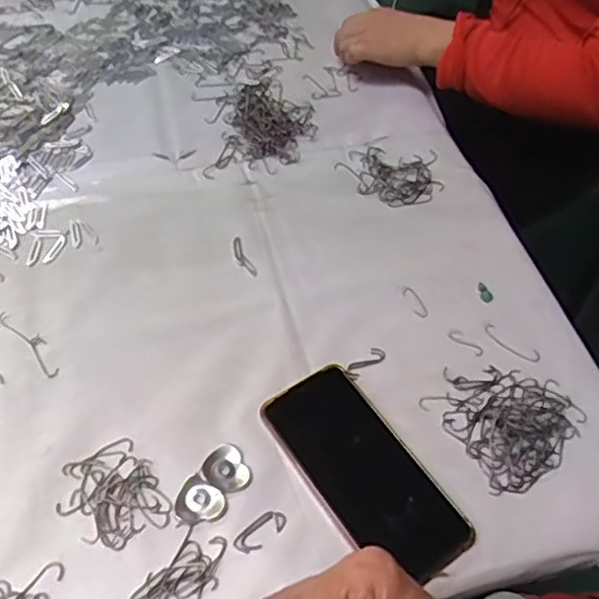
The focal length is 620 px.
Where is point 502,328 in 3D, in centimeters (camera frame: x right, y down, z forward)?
(17.8, 2.5, 54.5)

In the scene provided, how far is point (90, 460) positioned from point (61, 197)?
0.272 m

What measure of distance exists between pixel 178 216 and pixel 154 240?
3.5cm

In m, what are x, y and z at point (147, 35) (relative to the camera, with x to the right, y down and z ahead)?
(-0.182, -0.316, 0.747)

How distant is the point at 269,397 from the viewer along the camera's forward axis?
488 mm

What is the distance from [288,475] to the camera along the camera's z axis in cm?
45.8

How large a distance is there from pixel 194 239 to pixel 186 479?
9.08 inches

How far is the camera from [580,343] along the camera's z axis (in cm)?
53.8

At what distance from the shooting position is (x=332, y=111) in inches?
27.00

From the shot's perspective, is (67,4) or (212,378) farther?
(67,4)

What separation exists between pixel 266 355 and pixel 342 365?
0.208ft

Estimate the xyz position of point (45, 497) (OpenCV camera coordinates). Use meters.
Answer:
(-0.179, 0.139, 0.439)

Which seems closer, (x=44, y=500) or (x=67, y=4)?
(x=44, y=500)

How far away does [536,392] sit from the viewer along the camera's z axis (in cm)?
50.8

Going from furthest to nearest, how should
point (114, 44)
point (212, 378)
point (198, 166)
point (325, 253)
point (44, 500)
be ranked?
point (114, 44) > point (198, 166) > point (325, 253) > point (212, 378) > point (44, 500)

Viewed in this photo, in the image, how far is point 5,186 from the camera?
0.602 meters

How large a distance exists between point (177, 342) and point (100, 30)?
44.9 centimetres

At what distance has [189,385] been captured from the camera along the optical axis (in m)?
0.496

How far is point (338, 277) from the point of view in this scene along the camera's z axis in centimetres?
56.6

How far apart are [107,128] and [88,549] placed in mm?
429

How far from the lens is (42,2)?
2.540 feet

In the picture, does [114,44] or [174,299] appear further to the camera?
[114,44]

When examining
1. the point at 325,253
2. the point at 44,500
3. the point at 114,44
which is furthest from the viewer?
the point at 114,44
